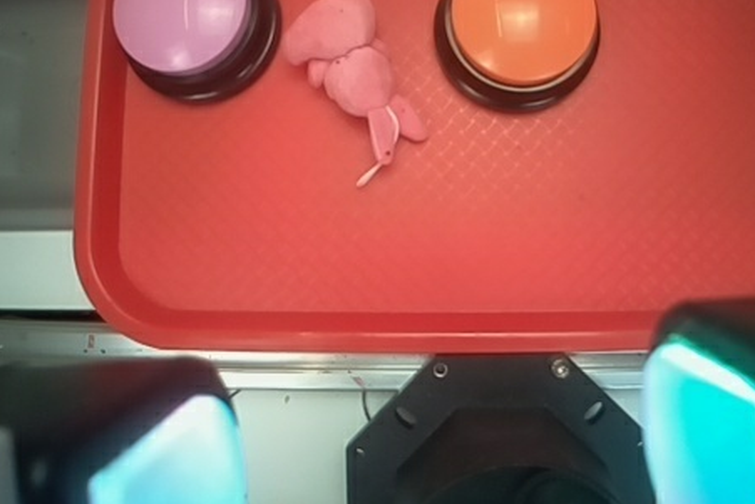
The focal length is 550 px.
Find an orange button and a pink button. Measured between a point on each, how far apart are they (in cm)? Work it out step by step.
Orange button: at (521, 20), depth ≈ 26.6 cm
Pink button: at (186, 9), depth ≈ 26.5 cm
Offset across the image ≈ 16.4 cm
Depth offset = 26.6 - 26.5 = 0.1 cm
Total distance = √(offset across the image² + depth offset²) = √(16.4² + 0.1²) = 16.4 cm
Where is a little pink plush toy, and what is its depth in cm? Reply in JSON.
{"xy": [352, 81], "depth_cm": 26.3}
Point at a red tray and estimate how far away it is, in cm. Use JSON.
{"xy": [477, 268], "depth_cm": 28.6}
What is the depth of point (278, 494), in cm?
28.1
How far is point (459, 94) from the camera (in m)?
0.294
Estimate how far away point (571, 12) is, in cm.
26.6
